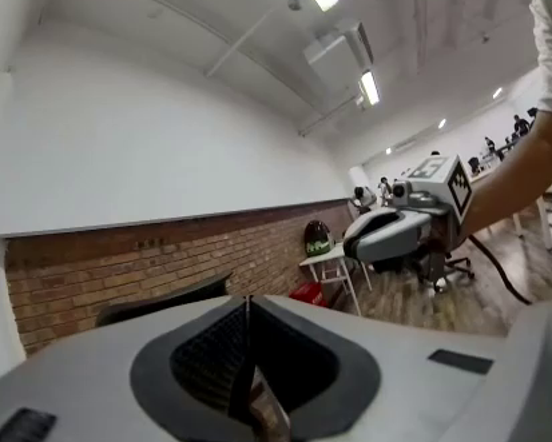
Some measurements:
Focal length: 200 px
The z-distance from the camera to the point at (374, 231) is 21.5 cm.
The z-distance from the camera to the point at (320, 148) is 450.9 cm.
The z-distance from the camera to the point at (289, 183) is 274.6 cm.
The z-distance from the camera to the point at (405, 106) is 387.5 cm.
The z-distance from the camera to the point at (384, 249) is 20.1 cm.
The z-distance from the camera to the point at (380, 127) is 425.5 cm.
